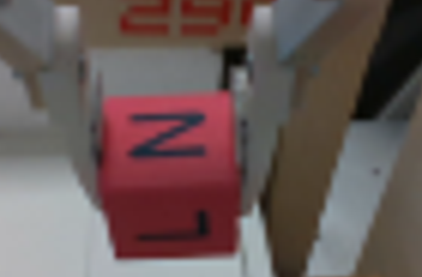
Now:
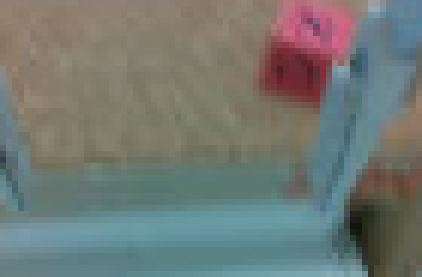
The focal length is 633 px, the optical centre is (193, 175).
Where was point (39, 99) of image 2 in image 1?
out of view
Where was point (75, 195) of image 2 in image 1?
out of view
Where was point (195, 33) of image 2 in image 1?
out of view
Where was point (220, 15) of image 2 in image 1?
out of view
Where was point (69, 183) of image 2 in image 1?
out of view
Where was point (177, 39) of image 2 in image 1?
out of view
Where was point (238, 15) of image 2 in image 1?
out of view
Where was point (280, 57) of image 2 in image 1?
out of view
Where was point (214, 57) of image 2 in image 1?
out of view
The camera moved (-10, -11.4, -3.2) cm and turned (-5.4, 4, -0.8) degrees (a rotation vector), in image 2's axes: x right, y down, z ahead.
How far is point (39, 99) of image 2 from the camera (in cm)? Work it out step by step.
Same point in image 1: out of view, so can't triangulate
Depth by eye: about 30.5 cm
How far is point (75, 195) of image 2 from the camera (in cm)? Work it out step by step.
Same point in image 1: out of view, so can't triangulate
Depth by eye: about 29.1 cm
